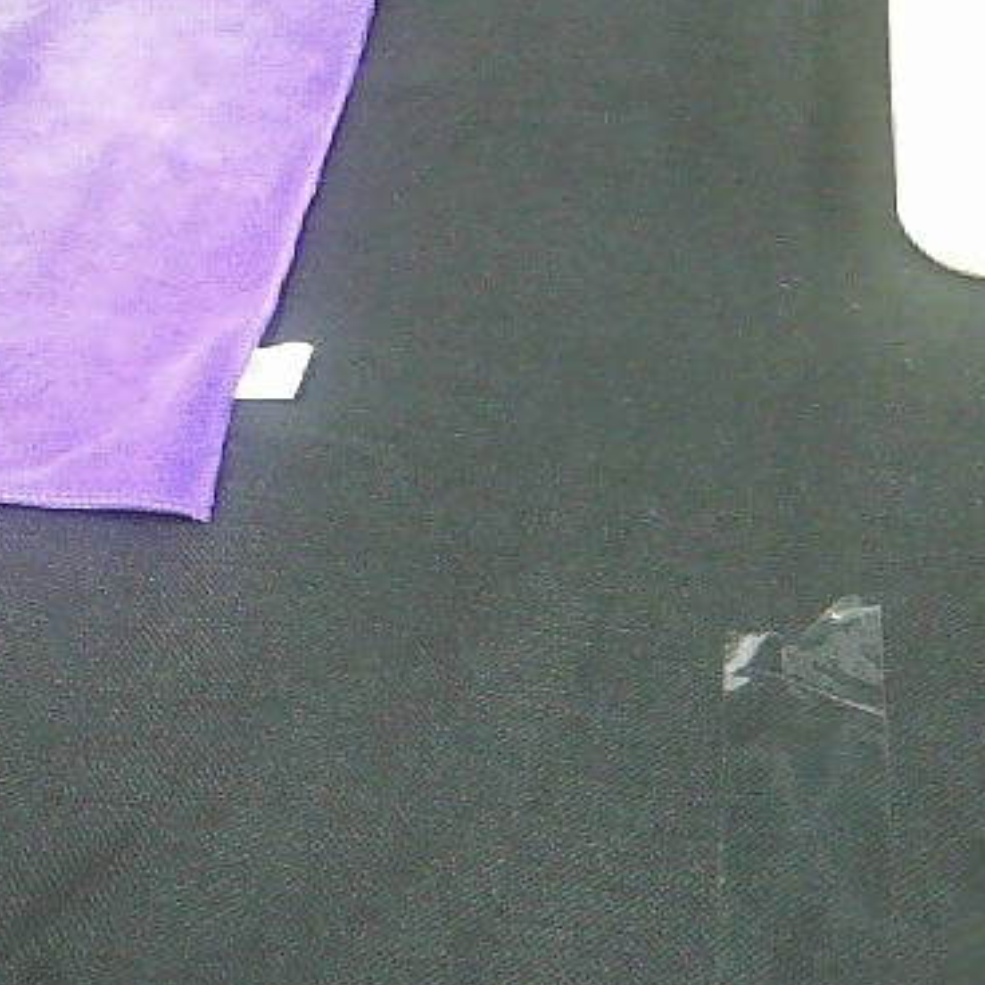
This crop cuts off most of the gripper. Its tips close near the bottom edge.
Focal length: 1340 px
How far must the end effector move forward until its tips are level with the tag at column 279, row 368? In inches, please. Answer: About 13.5 inches
What's the sideways correction so the jaws line up with the tag at column 279, row 368? In inches, please. Answer: 1.7 inches to the left
